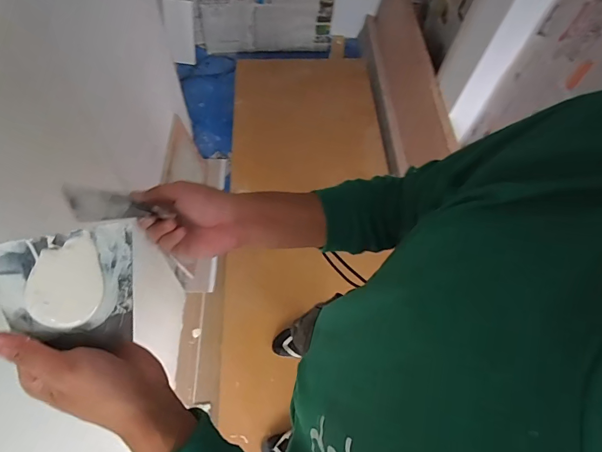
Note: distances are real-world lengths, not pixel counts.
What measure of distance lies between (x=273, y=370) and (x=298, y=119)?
4.188 ft

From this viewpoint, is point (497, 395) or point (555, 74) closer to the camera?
point (497, 395)

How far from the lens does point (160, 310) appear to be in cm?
154.7

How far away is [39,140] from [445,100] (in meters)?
1.590

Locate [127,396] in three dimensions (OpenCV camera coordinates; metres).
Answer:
(-0.134, 0.131, 0.290)

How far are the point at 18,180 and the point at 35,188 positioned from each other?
0.119 ft

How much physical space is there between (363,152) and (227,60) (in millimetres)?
1058

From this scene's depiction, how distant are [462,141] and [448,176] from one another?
1585 millimetres

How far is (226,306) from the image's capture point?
4.767 ft

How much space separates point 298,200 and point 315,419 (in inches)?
9.45

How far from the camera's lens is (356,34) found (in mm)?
2496

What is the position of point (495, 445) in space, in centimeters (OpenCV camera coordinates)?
(9.7, 10.9, 20.5)

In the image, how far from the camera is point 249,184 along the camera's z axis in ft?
6.385

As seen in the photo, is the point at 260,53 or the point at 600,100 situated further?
the point at 260,53

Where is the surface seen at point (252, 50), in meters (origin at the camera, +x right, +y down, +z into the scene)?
(-0.310, -1.111, 2.315)

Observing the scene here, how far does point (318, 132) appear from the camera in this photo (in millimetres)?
2026

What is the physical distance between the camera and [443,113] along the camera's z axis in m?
1.755

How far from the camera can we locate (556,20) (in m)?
1.205

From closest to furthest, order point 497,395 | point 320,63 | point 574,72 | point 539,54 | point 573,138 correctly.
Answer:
point 497,395 < point 573,138 < point 574,72 < point 539,54 < point 320,63

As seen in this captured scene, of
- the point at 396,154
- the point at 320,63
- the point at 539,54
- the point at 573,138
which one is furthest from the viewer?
the point at 320,63

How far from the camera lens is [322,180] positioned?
6.587ft

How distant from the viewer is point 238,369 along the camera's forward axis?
4.644 ft

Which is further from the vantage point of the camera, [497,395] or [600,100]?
[600,100]
